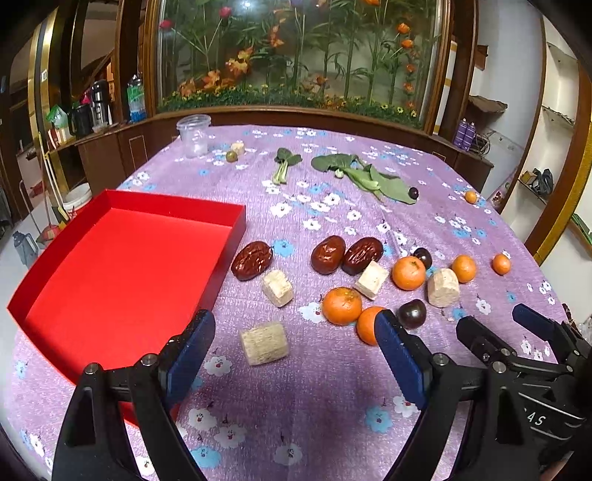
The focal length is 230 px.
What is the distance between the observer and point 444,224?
1.080ft

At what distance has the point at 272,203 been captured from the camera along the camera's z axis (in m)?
0.311

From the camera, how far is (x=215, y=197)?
317 mm

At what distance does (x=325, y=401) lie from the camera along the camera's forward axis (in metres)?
0.136

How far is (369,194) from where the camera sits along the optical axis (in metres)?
0.357

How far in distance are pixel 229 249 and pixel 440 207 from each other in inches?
15.52

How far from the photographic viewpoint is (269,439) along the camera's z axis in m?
0.112

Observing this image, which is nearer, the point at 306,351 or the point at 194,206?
the point at 306,351

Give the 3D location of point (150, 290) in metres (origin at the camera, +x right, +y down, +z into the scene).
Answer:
(-0.139, 0.039, 0.184)

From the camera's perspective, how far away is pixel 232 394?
134mm

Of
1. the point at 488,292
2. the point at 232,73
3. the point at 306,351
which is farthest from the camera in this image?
the point at 232,73

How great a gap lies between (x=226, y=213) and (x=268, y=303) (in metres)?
0.120

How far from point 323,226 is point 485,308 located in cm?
24.0

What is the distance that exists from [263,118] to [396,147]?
0.830 m

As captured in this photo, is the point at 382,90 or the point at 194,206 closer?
the point at 194,206

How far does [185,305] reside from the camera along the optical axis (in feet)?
0.595

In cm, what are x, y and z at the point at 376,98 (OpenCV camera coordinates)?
(51.8, -95.8, 115.1)

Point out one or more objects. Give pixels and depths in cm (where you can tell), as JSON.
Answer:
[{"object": "bigger pale block", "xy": [443, 287], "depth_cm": 18.8}, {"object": "red tray", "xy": [122, 266], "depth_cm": 19.7}, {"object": "pale cut chunk", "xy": [264, 342], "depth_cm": 14.5}, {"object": "red date", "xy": [252, 260], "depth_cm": 20.8}, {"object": "clear plastic cup", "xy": [193, 135]}, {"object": "small dark fruit", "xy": [413, 192], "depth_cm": 37.4}]
